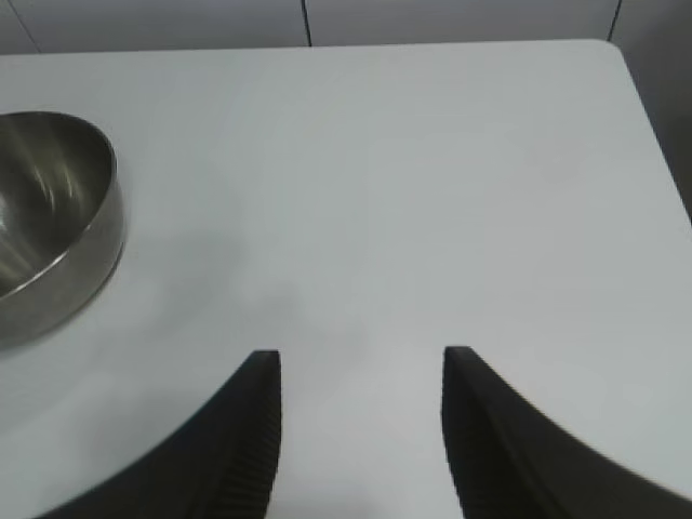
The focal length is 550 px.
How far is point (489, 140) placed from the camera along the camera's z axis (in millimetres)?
465

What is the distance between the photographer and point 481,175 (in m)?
0.439

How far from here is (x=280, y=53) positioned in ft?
1.852

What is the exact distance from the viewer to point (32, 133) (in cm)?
41.7

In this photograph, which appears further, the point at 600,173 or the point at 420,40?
the point at 420,40

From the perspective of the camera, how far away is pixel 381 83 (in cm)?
52.3

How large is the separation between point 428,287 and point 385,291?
0.096 ft

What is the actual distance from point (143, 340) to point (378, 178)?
21.1 cm

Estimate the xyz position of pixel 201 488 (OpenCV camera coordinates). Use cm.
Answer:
(-1.8, 3.0, 6.9)

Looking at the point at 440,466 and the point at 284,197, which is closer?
the point at 440,466

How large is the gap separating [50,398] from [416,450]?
8.66 inches

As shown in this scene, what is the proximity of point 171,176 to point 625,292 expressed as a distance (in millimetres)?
349

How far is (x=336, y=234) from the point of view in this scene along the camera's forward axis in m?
0.408

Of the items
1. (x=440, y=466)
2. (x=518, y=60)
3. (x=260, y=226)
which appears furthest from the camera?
(x=518, y=60)

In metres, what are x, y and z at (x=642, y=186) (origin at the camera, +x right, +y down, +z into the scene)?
(0.222, -0.046, 0.424)

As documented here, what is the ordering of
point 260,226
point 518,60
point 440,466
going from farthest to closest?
point 518,60
point 260,226
point 440,466

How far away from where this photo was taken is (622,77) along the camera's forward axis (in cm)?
51.1

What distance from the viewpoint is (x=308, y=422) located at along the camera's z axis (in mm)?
318

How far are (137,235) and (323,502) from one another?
237 millimetres

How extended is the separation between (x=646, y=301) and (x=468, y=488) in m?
0.308

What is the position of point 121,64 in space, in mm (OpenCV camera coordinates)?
(-230, -185, 564)

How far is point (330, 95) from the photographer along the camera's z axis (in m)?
0.515

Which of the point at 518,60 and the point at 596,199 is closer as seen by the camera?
the point at 596,199
